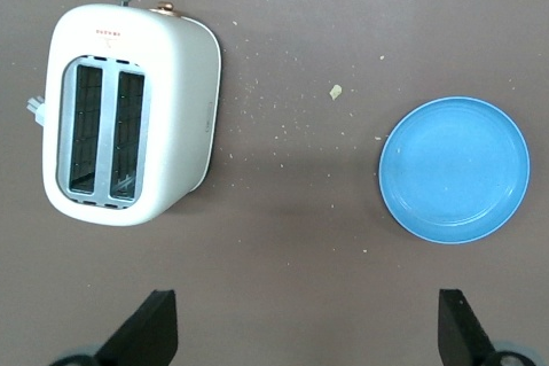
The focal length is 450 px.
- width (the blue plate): 19.9 cm
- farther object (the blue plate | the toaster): The blue plate
